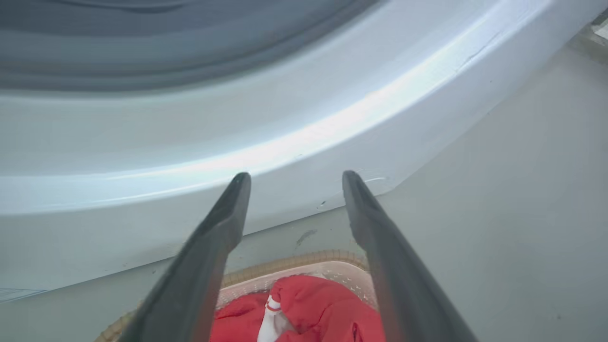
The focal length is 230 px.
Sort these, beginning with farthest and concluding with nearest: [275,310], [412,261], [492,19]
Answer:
[275,310]
[492,19]
[412,261]

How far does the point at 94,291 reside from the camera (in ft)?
1.083

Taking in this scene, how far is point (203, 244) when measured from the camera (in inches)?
2.86

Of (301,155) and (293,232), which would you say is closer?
(301,155)

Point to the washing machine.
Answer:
[190,151]

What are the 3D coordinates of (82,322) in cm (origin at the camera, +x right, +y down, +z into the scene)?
(-30.6, 22.1, 31.0)

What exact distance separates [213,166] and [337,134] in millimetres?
106

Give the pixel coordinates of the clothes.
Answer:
(323, 313)

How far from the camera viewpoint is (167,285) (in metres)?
0.060

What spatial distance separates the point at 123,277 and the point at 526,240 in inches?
28.61

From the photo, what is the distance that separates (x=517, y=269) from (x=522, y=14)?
0.483 m

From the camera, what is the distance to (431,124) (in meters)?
0.225

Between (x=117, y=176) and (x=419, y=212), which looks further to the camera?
(x=419, y=212)

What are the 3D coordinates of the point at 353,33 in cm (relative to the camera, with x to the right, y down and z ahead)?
(2.9, -7.4, 13.2)

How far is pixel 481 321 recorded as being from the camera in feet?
1.220

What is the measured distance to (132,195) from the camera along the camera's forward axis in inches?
6.80

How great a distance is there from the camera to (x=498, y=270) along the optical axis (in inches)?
16.47

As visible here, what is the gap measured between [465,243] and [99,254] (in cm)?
56.3

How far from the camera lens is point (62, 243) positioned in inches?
7.79
